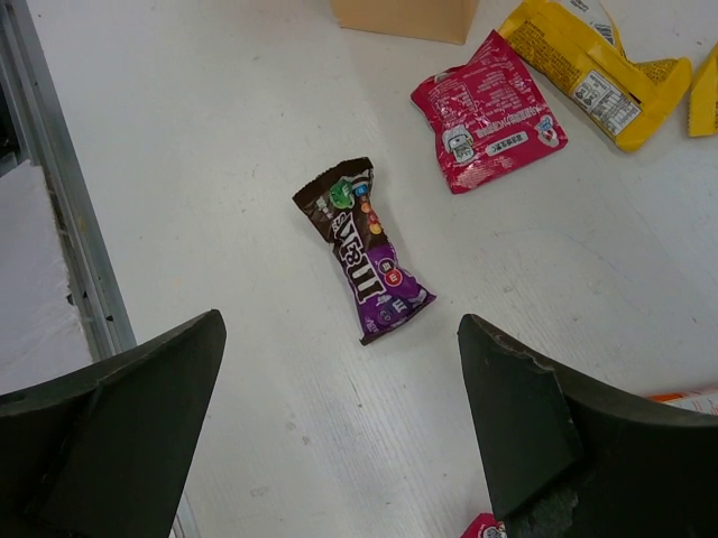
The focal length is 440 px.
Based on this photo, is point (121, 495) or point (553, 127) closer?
point (121, 495)

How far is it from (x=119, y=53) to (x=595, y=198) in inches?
18.22

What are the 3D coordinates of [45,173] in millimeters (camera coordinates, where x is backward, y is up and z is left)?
(-438, 103, 317)

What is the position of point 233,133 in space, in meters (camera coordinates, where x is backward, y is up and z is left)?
(-0.386, 0.125, 0.111)

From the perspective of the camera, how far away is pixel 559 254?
0.299 m

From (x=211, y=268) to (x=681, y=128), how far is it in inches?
14.22

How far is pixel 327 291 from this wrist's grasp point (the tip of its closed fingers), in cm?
18.7

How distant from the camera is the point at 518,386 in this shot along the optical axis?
97 millimetres

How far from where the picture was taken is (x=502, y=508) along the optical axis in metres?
0.108

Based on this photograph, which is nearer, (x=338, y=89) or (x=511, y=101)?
(x=511, y=101)

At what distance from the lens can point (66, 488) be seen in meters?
0.070

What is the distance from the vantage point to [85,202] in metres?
0.417

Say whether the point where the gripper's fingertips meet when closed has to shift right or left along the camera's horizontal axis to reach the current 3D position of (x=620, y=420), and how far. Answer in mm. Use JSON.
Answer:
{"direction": "right", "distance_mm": 43}

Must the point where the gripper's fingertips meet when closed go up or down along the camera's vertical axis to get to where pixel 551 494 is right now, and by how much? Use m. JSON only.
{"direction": "down", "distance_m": 0.024}

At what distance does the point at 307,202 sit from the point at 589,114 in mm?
205

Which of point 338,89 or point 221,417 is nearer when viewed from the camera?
point 221,417

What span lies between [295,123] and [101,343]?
25.8cm

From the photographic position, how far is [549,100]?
320 mm

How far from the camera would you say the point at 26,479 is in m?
0.062

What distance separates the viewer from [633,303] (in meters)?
0.282

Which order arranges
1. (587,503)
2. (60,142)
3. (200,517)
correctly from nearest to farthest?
1. (587,503)
2. (200,517)
3. (60,142)

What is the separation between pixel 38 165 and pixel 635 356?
552 millimetres

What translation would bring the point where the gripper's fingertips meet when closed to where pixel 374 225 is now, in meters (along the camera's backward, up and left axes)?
(-0.153, 0.051, -0.016)

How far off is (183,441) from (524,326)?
240mm

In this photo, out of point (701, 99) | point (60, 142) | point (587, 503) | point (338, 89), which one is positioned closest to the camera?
point (587, 503)

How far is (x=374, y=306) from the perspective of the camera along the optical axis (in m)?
0.301

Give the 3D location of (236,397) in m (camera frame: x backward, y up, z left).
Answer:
(-0.338, -0.094, 0.095)
